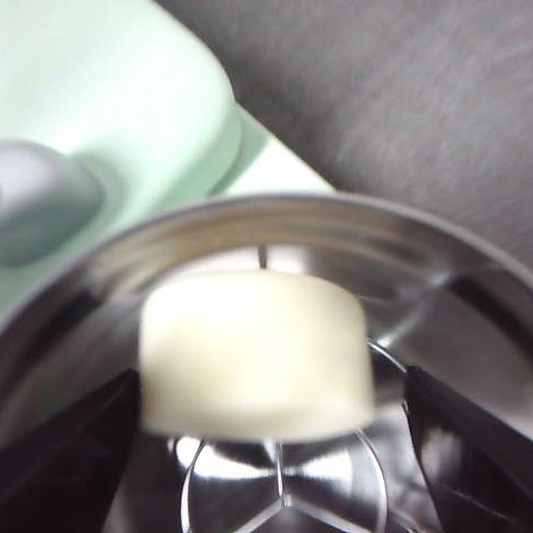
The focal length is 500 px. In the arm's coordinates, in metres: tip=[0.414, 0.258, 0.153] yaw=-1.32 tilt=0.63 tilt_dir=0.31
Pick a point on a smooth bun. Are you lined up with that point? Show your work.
Smooth bun: pixel (253, 350)
Where the gripper would land if lowered vertically: (276, 385)
Gap right in the picture ≈ -0.005 m
Gap up in the picture ≈ 0.008 m
Picture right, in the arm's axes = (cos(yaw), sin(yaw)) = (cos(-1.32), sin(-1.32)) = (0.248, -0.969)
Picture up, in the arm's axes = (-sin(yaw), cos(yaw)) = (0.969, 0.248)
Move = gap right × picture right + gap up × picture up = -0.005 × (0.248, -0.969) + 0.008 × (0.969, 0.248) = (0.007, 0.007) m
Goal = tip + move = (0.414, 0.258) + (0.007, 0.007) = (0.421, 0.265) m
Length of the move = √(0.007² + 0.007²) = 0.010 m
Lined up (within 0.02 m)? 0.010 < 0.02, so yes
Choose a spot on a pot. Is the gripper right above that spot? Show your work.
Pot: pixel (352, 217)
Where the gripper would land if lowered vertically: (276, 385)
Gap right in the picture ≈ 0.016 m
Gap up in the picture ≈ 0.035 m
Picture right, in the arm's axes = (cos(yaw), sin(yaw)) = (cos(-1.32), sin(-1.32)) = (0.248, -0.969)
Picture up, in the arm's axes = (-sin(yaw), cos(yaw)) = (0.969, 0.248)
Move = gap right × picture right + gap up × picture up = 0.016 × (0.248, -0.969) + 0.035 × (0.969, 0.248) = (0.038, -0.007) m
Goal = tip + move = (0.414, 0.258) + (0.038, -0.007) = (0.452, 0.251) m
Length of the move = √(0.038² + (-0.007)²) = 0.039 m
Lined up (within 0.02 m)? 0.039 ≥ 0.02, so no
